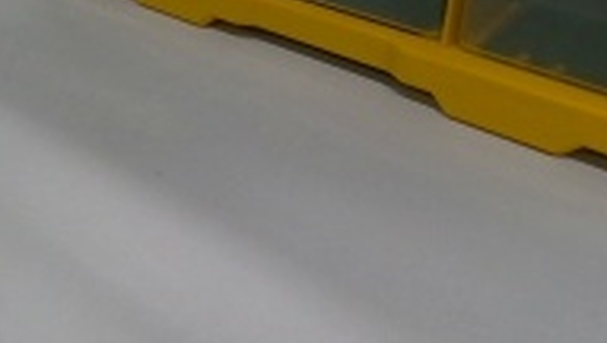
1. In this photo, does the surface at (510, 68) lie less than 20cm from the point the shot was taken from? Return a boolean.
False
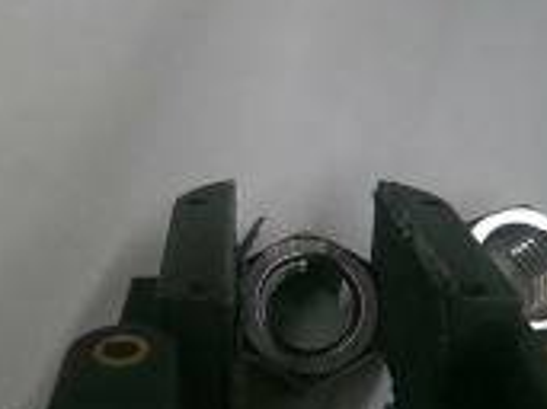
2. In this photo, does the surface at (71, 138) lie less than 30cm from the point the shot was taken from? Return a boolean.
True
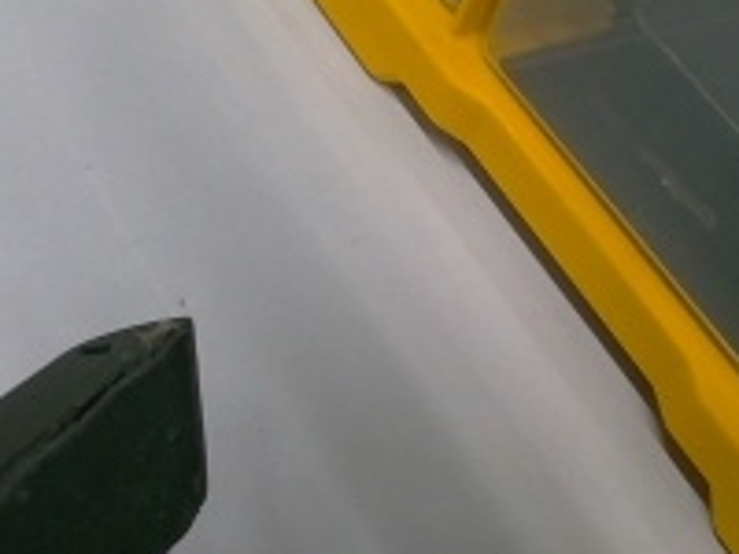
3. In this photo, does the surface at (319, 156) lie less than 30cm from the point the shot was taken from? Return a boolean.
True
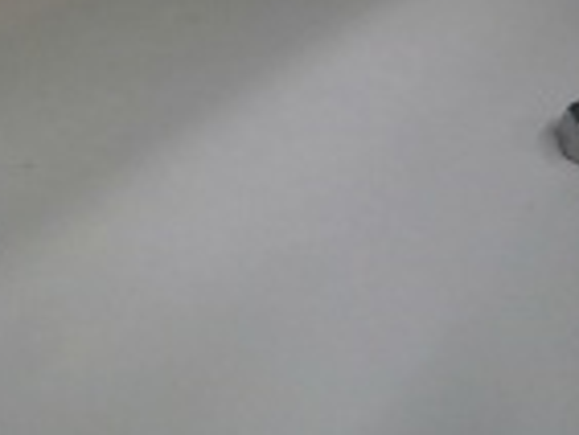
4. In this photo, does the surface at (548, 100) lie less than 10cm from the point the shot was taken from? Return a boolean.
False
